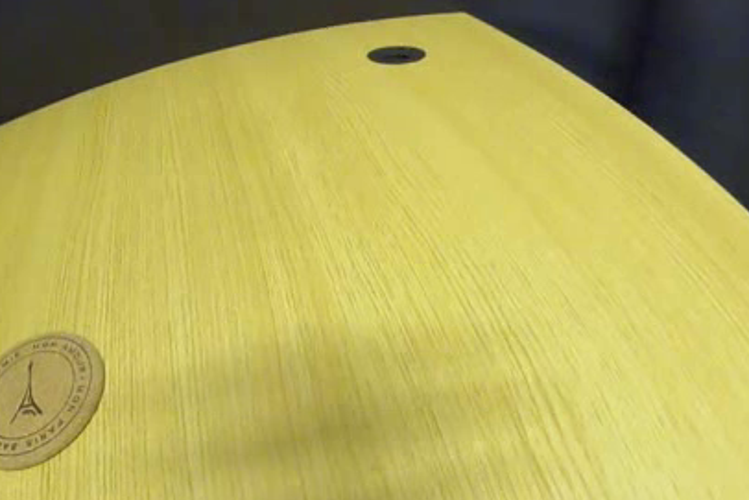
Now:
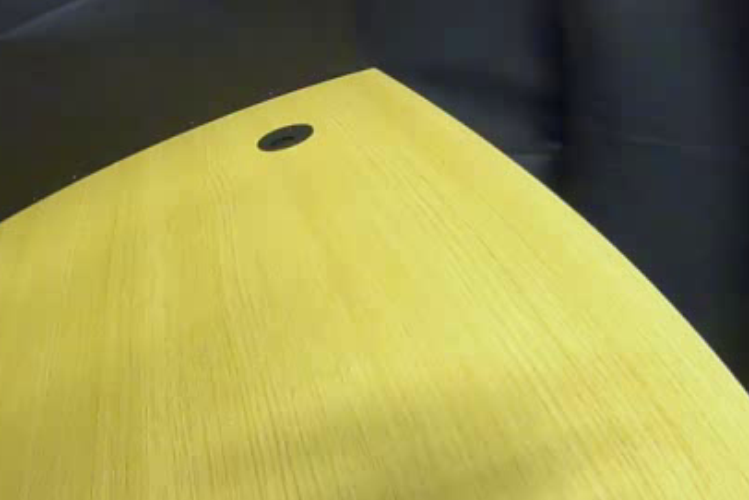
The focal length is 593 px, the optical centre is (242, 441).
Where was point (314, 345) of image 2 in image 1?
[492, 229]
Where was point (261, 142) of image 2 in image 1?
[371, 55]
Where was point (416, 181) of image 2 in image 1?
[544, 114]
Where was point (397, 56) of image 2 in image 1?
[492, 8]
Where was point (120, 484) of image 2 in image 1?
[311, 332]
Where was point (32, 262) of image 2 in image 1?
[123, 135]
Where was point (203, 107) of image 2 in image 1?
[302, 18]
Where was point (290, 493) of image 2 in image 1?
[504, 347]
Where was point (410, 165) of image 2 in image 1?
[535, 100]
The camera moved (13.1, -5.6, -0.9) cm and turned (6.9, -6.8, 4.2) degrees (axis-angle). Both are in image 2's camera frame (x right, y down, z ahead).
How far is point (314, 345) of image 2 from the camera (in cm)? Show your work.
In image 1: (492, 229)
Lens distortion: too large to triangulate
Depth ≈ 30.2 cm
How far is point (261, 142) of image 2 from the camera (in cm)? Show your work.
In image 1: (371, 55)
Lens distortion: too large to triangulate
Depth ≈ 47.7 cm
